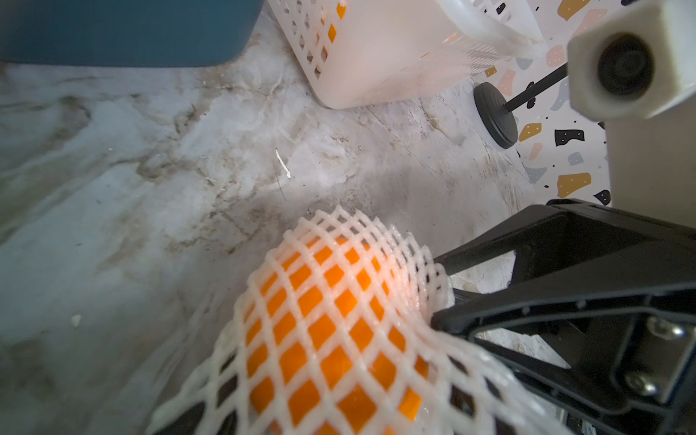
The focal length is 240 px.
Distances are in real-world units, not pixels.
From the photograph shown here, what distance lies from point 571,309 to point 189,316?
0.458ft

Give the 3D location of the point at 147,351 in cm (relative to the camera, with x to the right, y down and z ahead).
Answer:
(-7.3, 4.4, 9.1)

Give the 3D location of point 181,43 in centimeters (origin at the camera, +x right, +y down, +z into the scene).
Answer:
(-7.1, -7.5, 10.7)

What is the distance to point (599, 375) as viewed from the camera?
9.0 centimetres

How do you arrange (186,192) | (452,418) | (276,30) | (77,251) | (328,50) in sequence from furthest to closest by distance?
1. (276,30)
2. (328,50)
3. (186,192)
4. (77,251)
5. (452,418)

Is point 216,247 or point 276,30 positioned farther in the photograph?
point 276,30

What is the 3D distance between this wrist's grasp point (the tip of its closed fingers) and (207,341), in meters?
0.058

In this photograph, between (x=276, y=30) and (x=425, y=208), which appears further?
(x=425, y=208)

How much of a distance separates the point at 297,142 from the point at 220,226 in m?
0.072

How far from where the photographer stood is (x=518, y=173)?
41.9 cm

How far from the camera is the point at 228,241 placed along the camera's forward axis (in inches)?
4.64

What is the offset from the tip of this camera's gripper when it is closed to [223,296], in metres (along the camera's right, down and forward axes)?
(-0.054, -0.021, 0.015)

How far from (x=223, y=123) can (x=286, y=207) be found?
2.14 inches

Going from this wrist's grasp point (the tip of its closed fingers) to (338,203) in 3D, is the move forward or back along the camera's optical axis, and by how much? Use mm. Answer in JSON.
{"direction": "forward", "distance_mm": 69}

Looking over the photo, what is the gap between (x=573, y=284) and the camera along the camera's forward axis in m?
0.079

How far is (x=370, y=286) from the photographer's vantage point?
94 millimetres

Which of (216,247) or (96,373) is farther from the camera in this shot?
(216,247)

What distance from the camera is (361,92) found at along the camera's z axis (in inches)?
6.35

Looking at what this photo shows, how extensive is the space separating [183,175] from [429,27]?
125 millimetres

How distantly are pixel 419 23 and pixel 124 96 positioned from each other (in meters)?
0.133

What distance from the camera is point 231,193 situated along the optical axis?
0.412 ft

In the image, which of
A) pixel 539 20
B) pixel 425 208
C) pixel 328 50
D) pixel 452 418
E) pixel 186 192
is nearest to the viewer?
pixel 452 418

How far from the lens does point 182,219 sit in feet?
0.359

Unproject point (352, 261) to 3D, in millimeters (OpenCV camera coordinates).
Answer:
(4, 14, 100)

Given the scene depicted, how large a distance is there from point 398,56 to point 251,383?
148 mm

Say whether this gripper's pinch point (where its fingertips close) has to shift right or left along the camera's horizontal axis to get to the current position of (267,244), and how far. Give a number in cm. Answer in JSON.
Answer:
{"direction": "left", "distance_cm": 4.0}

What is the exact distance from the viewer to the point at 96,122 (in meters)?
0.101
